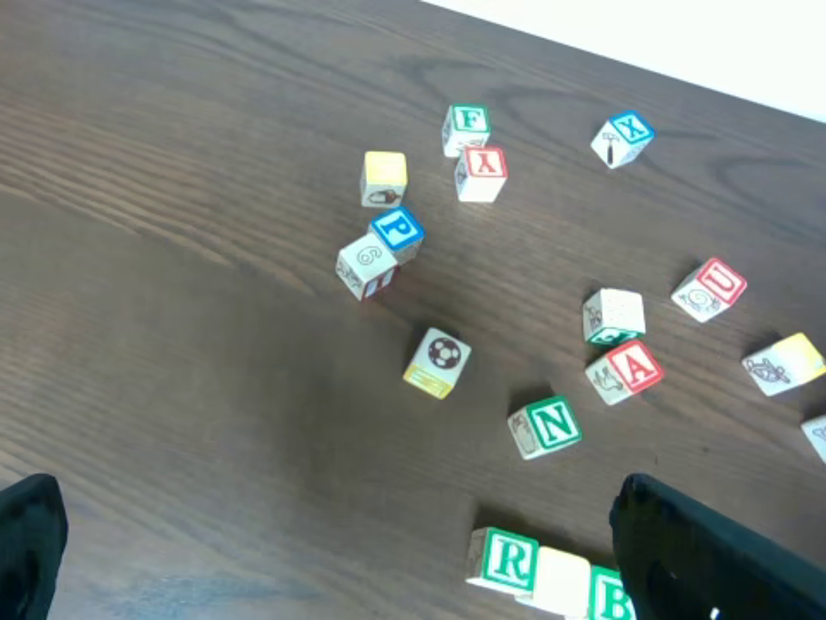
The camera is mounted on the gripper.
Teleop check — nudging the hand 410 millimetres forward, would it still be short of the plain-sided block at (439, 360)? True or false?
false
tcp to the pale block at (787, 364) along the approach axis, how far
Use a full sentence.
Moving straight along its axis, the tool tip reaches the level of the pale block at (787, 364) after 253 millimetres.
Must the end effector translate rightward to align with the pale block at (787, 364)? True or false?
true
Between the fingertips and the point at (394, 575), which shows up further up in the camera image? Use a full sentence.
In the camera image, the fingertips appear further up.
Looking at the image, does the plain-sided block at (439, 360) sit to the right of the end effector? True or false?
true
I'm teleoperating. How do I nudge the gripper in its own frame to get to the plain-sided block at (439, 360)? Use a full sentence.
In gripper coordinates, the offset from the fingertips to the plain-sided block at (439, 360) is 67 millimetres to the right, 112 millimetres down and 234 millimetres forward.
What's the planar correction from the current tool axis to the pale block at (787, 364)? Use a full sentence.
The in-plane displacement from the gripper axis to the pale block at (787, 364) amounts to 309 millimetres to the right and 127 millimetres down.
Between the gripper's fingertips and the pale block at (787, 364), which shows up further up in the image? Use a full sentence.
The pale block at (787, 364) is further up in the image.
